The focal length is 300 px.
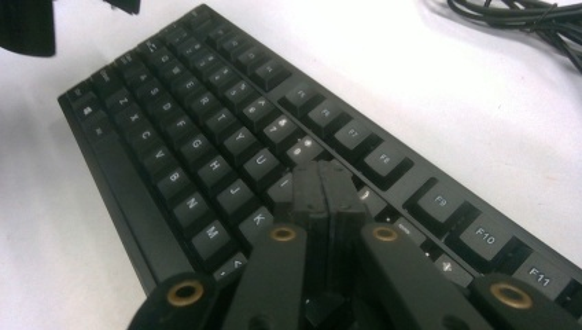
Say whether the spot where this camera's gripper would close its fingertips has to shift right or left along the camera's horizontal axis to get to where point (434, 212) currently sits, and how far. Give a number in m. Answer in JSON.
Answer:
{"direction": "right", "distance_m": 0.046}

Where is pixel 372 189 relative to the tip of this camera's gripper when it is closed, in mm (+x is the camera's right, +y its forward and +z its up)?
(26, 14, -4)

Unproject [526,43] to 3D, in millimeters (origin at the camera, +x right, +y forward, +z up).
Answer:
(144, 180, 74)

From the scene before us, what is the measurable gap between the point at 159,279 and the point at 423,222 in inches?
4.31

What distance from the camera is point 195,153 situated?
5.98 inches

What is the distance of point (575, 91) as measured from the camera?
157 mm

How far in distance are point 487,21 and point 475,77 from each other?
0.046m

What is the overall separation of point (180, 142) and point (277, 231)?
0.356 ft

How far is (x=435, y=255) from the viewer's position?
10.7cm

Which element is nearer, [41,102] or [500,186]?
[500,186]

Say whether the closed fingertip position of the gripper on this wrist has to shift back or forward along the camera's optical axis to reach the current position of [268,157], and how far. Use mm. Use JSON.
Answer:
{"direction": "forward", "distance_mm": 29}

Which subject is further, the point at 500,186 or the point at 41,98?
the point at 41,98

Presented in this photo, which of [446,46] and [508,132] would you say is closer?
[508,132]

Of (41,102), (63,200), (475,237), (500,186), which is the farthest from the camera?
(41,102)

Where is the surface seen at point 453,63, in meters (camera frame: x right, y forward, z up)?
(0.100, 0.182, 0.062)

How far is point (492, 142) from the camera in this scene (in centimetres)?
15.0

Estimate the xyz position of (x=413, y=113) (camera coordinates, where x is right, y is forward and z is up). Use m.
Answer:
(0.070, 0.168, 0.029)

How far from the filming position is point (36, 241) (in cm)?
16.6

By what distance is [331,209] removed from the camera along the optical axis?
76 mm

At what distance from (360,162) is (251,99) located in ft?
0.234

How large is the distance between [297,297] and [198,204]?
0.097m

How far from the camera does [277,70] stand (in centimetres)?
17.0

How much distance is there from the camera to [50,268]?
0.155 m

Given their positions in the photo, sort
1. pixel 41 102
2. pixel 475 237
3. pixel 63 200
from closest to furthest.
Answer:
1. pixel 475 237
2. pixel 63 200
3. pixel 41 102

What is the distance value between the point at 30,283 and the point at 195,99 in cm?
12.8

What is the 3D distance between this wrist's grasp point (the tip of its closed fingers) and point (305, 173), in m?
0.016

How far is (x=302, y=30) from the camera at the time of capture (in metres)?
0.223
